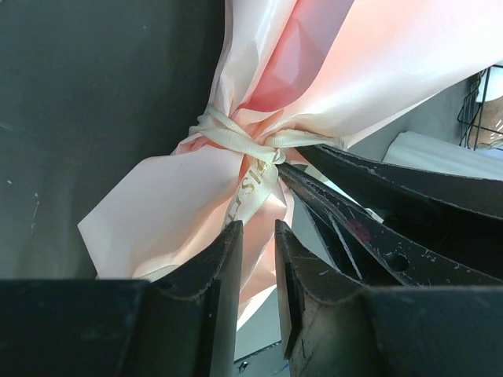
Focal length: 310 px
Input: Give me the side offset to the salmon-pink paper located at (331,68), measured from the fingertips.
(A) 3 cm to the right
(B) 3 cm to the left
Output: (A)
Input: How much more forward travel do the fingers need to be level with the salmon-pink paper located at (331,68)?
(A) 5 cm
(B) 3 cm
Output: (A)
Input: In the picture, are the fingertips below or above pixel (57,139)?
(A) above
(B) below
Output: (B)
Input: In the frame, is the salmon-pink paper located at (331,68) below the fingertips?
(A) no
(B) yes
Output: (A)
